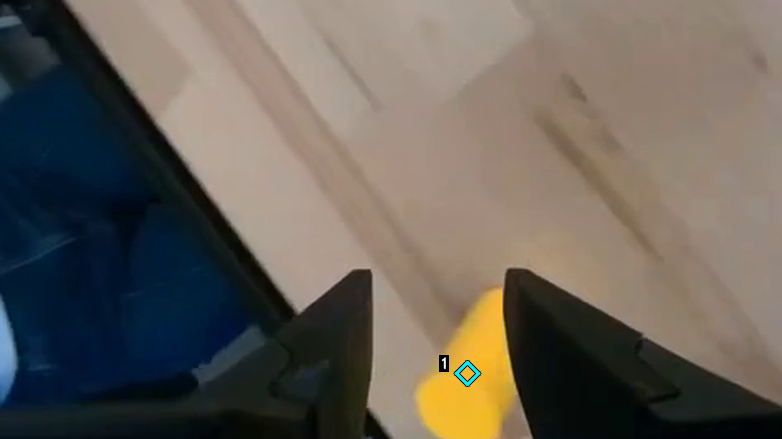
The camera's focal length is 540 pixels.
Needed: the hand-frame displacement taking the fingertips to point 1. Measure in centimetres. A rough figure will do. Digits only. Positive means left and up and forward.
-1, -6, 5
